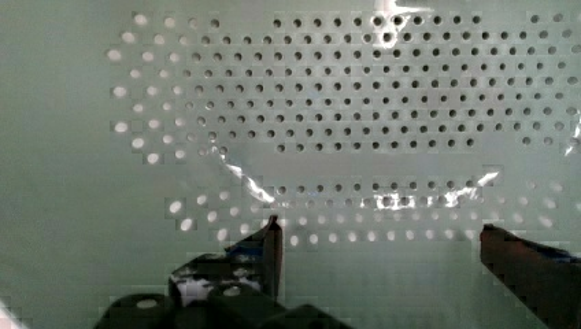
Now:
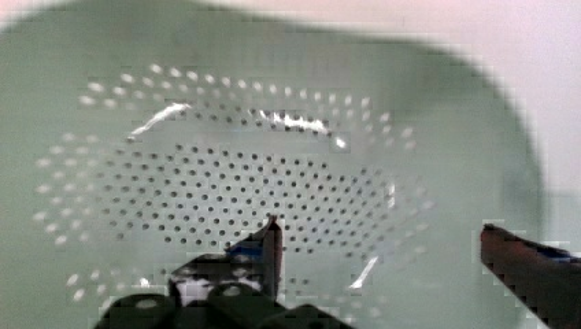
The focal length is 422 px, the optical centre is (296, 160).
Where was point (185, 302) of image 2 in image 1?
on the gripper
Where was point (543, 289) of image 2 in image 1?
on the gripper
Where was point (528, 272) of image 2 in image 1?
on the gripper
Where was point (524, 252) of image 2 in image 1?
on the gripper
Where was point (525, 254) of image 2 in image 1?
on the gripper
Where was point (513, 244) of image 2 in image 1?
on the gripper
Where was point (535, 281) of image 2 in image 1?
on the gripper
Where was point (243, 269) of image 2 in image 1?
on the gripper
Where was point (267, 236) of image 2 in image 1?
on the gripper
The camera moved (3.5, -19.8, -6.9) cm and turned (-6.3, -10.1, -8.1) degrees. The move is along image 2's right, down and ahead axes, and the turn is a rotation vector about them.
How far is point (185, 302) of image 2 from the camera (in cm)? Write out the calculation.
Same point in image 1: it moves with the camera, so can't triangulate
Estimated depth ≈ 10.6 cm
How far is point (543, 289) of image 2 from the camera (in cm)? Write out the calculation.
Same point in image 1: it moves with the camera, so can't triangulate
Estimated depth ≈ 13.0 cm
